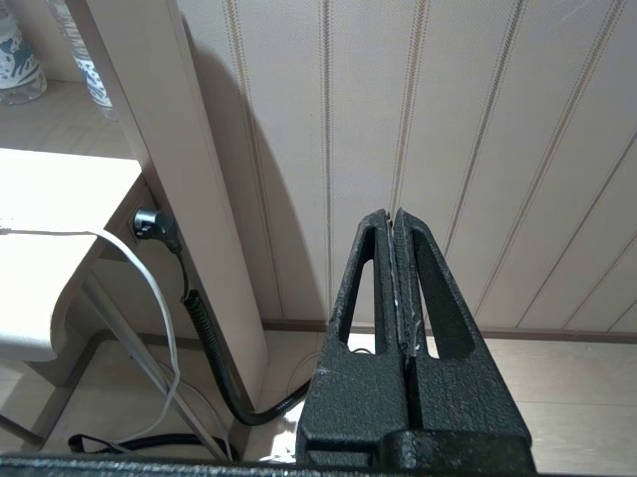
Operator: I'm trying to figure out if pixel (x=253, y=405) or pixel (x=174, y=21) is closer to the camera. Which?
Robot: Pixel (x=174, y=21)
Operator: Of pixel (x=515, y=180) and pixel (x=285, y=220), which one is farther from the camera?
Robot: Pixel (x=285, y=220)
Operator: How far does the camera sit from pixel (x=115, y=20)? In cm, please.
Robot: 38.2cm
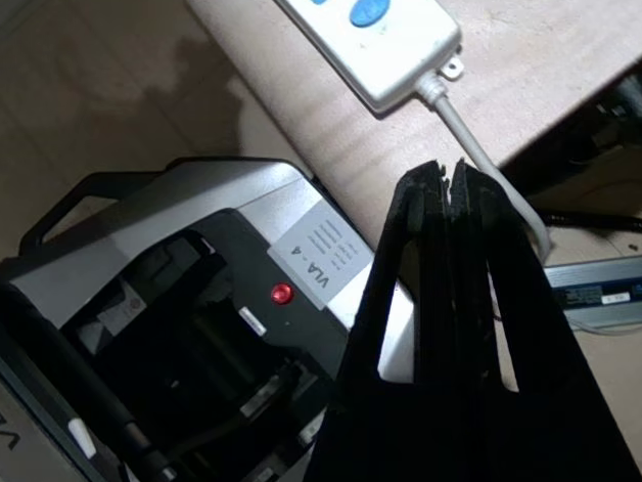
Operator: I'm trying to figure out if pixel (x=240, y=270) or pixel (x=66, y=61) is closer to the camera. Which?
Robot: Pixel (x=240, y=270)
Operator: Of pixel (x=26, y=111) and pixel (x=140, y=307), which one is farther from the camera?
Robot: Pixel (x=26, y=111)
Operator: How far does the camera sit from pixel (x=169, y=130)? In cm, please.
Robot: 110.7cm
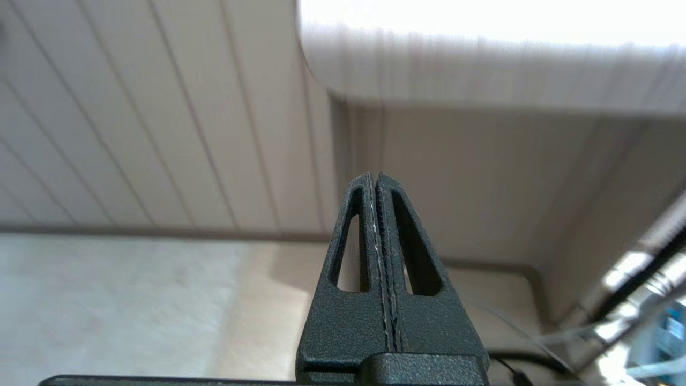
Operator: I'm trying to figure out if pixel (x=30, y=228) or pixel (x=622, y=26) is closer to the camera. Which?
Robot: Pixel (x=622, y=26)
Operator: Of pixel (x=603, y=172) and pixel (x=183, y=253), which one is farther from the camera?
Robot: Pixel (x=183, y=253)
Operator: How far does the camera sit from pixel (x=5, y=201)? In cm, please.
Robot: 103.1cm
